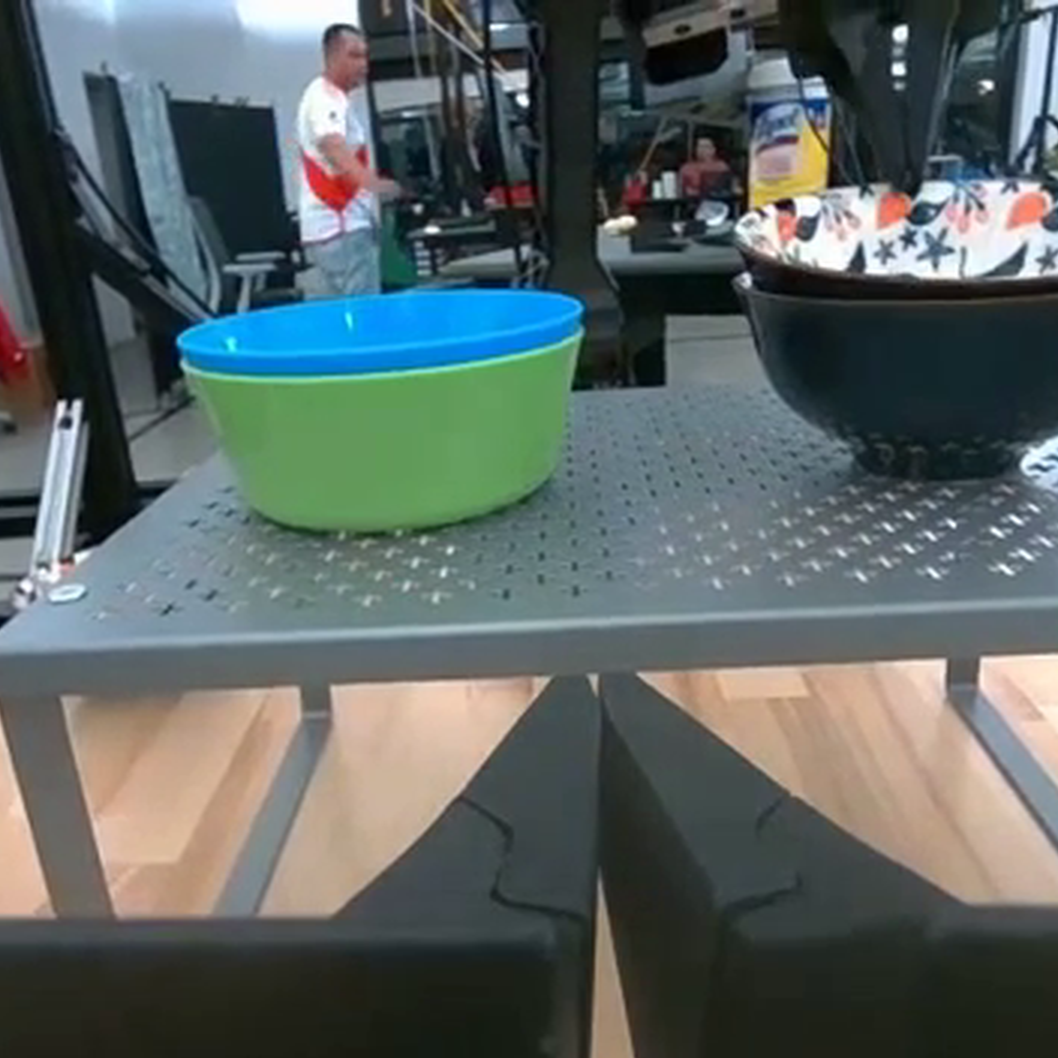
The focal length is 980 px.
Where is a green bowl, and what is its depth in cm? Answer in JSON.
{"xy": [416, 449], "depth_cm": 24.8}
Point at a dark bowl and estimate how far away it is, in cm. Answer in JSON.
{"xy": [939, 380], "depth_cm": 23.4}
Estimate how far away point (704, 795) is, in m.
0.075
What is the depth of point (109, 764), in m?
0.454
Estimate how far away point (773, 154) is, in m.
1.330
